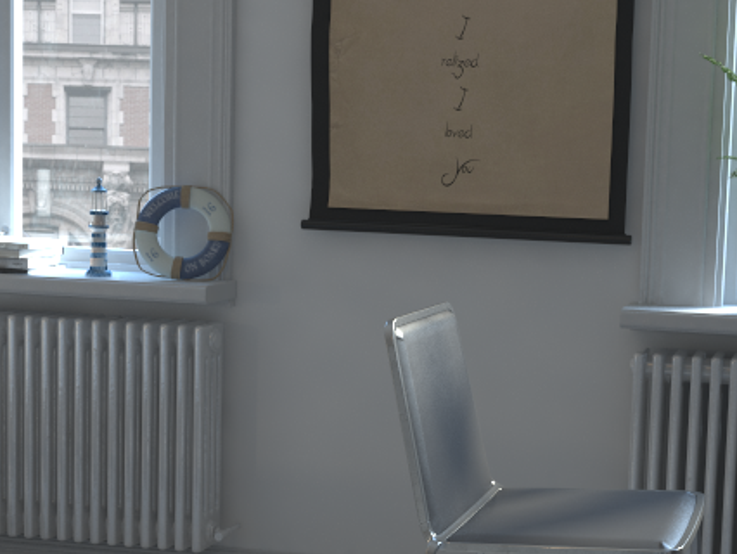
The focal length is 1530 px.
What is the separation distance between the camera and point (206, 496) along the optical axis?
148 inches

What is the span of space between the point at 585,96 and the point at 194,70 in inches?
37.5

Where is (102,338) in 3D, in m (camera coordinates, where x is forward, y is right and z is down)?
(3.78, -0.63, 0.15)

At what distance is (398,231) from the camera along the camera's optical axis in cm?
362

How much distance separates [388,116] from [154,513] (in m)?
1.11

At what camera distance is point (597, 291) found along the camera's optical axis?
3.54m

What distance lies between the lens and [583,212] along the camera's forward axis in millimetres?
3493

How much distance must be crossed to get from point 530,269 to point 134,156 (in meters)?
1.08

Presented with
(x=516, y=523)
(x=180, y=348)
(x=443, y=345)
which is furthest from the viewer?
(x=180, y=348)

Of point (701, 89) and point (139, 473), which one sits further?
point (139, 473)

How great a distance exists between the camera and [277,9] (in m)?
3.72

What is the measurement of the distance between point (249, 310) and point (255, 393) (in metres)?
0.20

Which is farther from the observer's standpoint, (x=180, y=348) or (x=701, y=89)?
(x=180, y=348)

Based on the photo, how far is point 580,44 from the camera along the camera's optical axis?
3472 mm

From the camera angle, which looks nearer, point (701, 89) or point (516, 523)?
point (516, 523)

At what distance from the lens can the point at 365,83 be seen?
3626 mm

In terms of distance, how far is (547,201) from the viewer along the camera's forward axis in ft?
11.6

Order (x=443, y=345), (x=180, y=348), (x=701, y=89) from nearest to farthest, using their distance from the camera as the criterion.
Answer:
(x=443, y=345) → (x=701, y=89) → (x=180, y=348)

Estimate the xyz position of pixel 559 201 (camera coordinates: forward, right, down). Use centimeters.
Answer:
(351, 44, -17)

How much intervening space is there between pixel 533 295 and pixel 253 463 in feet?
2.69

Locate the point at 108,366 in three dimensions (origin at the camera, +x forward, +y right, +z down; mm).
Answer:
(3807, -621, 217)

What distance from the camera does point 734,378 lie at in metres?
3.31

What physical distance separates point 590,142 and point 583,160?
1.7 inches
